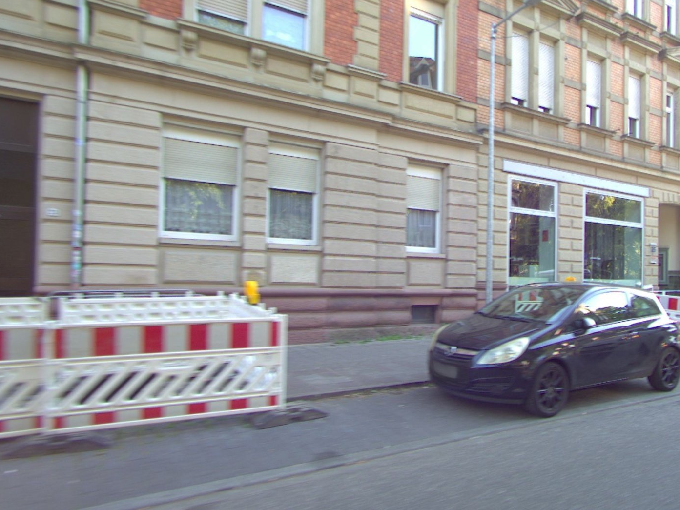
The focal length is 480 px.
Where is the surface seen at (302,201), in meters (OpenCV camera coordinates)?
(-0.75, -1.05, 9.94)

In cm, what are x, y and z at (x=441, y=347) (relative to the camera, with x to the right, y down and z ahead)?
(124, 108, 575)

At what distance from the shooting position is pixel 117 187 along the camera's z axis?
8.12 m

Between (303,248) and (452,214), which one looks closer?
(303,248)

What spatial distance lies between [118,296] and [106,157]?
2730 mm

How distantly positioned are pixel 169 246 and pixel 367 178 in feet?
13.6

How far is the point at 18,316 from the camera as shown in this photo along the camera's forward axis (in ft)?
19.9

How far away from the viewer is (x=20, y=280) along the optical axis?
7.86 meters

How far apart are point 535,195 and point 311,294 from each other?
7702 millimetres

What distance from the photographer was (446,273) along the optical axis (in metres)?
11.2

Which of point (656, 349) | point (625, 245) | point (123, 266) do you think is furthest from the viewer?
point (625, 245)

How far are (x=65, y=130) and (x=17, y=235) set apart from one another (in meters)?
1.72

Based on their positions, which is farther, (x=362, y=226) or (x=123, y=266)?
(x=362, y=226)

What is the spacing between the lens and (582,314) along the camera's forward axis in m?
6.65

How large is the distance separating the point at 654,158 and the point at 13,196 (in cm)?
1709

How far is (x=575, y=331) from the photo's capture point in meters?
5.57

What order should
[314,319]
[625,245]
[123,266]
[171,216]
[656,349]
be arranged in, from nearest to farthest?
[656,349]
[123,266]
[171,216]
[314,319]
[625,245]

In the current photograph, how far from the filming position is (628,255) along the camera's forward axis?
14.9m

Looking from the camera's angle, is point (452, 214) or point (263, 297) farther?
point (452, 214)

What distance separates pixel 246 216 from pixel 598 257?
12381 millimetres

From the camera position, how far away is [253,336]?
5.02 m

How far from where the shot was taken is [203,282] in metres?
8.79

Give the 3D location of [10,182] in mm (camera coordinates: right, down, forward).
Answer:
(-5032, -1060, 7852)
